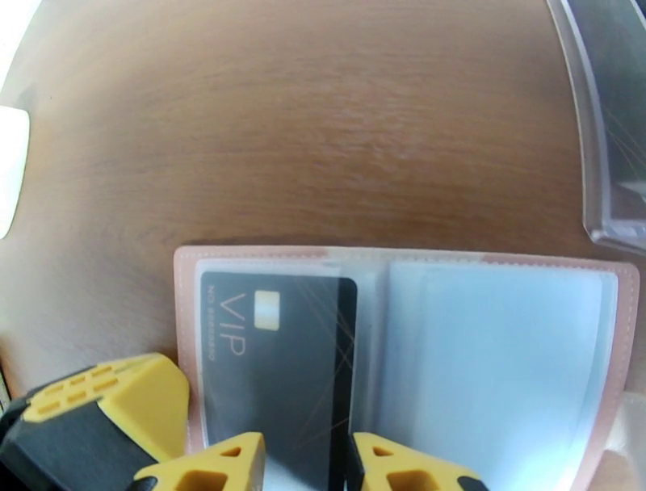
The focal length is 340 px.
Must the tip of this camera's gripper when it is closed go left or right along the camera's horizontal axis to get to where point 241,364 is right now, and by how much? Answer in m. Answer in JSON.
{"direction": "left", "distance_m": 0.027}

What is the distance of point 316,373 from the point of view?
97mm

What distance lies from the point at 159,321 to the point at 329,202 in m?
0.082

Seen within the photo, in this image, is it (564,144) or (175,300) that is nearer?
(564,144)

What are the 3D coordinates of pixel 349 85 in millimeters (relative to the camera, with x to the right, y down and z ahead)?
(10, -58, 96)

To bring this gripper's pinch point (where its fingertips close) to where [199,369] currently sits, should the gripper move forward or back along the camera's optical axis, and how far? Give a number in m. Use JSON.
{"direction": "forward", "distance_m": 0.026}

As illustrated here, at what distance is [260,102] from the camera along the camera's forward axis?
0.106 meters

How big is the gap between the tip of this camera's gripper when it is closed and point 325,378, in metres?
0.018

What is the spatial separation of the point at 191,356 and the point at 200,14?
0.489 ft

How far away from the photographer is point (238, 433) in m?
0.107

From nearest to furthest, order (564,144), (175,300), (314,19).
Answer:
(564,144)
(314,19)
(175,300)

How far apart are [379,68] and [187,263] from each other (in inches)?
3.72

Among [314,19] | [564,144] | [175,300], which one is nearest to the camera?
[564,144]

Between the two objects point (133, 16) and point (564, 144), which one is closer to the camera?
point (564, 144)

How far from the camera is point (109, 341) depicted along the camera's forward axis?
0.139 meters

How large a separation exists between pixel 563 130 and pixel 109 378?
0.166 m

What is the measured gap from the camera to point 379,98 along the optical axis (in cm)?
9.4

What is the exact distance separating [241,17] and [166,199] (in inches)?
3.22

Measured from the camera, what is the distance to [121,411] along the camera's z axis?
75 millimetres

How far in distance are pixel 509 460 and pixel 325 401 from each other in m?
0.067

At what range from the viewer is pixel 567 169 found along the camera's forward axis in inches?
3.02

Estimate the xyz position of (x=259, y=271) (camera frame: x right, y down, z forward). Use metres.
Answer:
(-0.018, 0.001, 0.106)

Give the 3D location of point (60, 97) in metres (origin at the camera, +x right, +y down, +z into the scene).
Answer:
(-0.175, -0.117, 0.153)

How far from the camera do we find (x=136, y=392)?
86 mm

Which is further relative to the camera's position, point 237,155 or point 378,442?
point 237,155

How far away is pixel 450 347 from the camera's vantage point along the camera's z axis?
0.090 meters

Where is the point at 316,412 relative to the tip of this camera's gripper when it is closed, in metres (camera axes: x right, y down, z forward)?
(-0.003, -0.006, 0.007)
